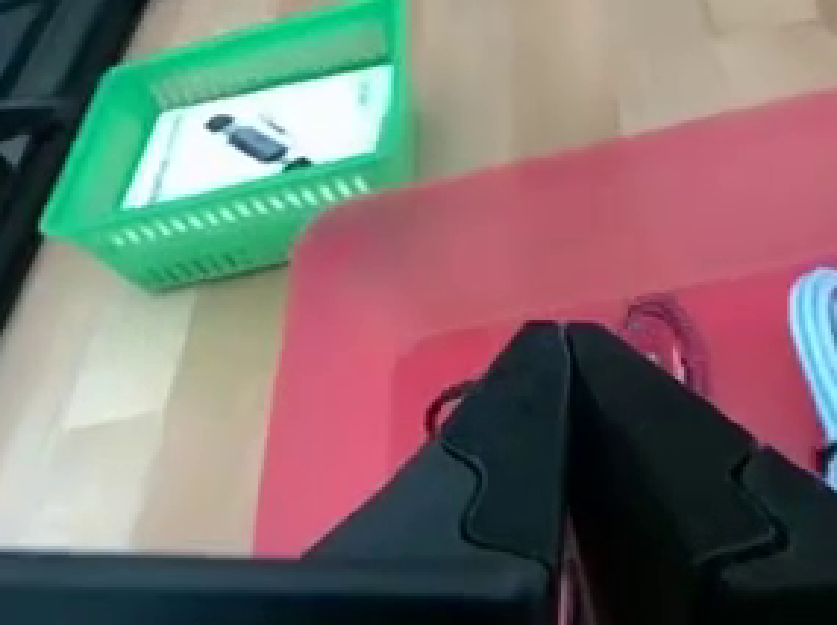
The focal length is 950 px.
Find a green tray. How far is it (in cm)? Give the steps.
Position in the image: (215, 233)
Edge pixels: (46, 206), (408, 106)
Span in pixels = √((408 - 46)² + (206 - 106)²) = 376 px
Actual span ≈ 15.3 cm
Distance from the camera = focal length × actual span / span in pixels = 950 × 15.3 / 376 = 38.7 cm
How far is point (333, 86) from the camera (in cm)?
43.4
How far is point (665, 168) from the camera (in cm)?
30.2
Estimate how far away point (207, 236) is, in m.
0.38
